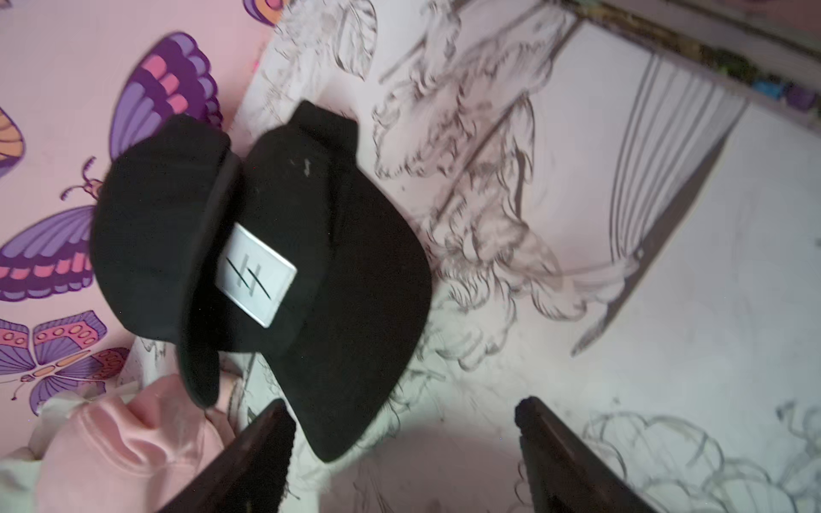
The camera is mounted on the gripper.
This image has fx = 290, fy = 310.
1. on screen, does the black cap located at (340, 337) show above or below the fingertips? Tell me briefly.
The black cap located at (340, 337) appears above the fingertips in the picture.
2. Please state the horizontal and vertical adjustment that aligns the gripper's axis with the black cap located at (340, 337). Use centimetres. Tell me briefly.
Shift 4.0cm left and 3.6cm down.
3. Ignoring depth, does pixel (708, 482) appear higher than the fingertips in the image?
No.
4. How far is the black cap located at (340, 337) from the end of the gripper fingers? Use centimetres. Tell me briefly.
It's 9.3cm.
